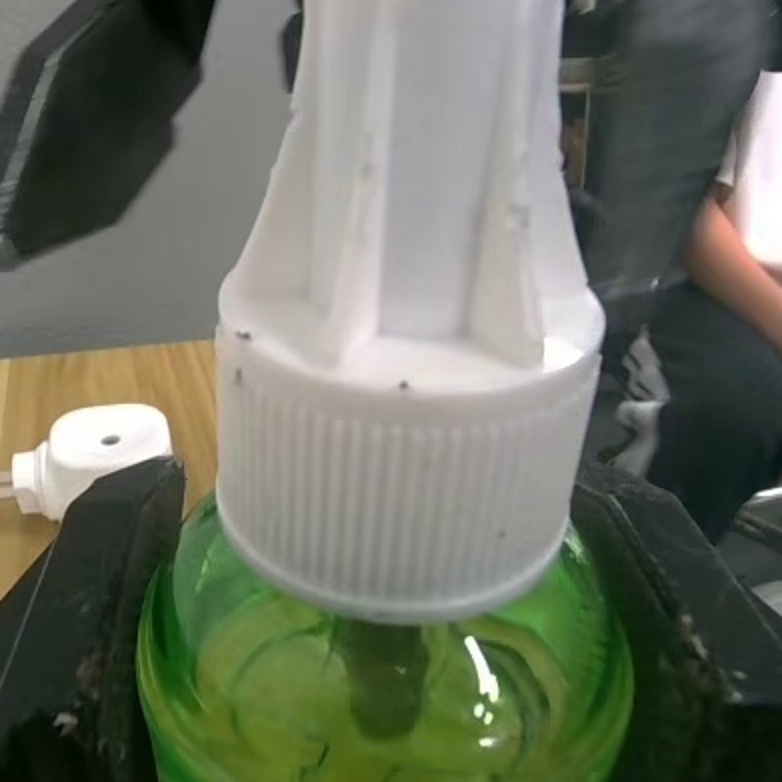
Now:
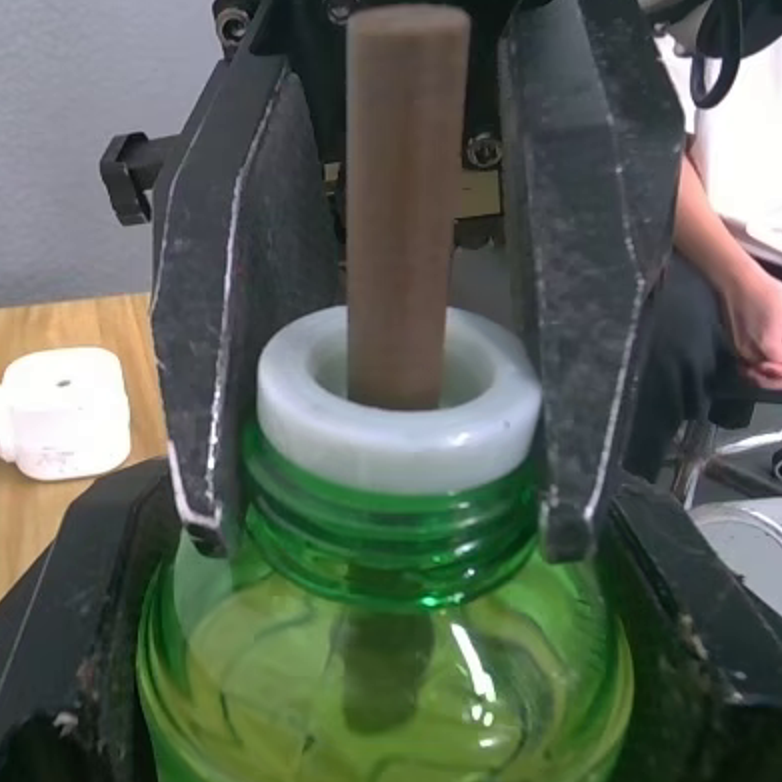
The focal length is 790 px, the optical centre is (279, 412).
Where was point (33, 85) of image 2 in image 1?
hidden
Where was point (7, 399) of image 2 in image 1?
[52, 455]
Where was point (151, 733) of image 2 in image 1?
on the gripper
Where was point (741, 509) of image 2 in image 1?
out of view
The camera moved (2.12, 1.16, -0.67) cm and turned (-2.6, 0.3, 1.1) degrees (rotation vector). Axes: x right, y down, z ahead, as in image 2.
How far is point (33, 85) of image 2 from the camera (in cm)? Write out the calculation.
Match in image 1: hidden, so can't triangulate
Depth by eye ~ 62.1 cm
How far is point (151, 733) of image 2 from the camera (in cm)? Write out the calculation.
Match in image 1: it moves with the camera, so can't triangulate
Depth by eye ~ 6.5 cm
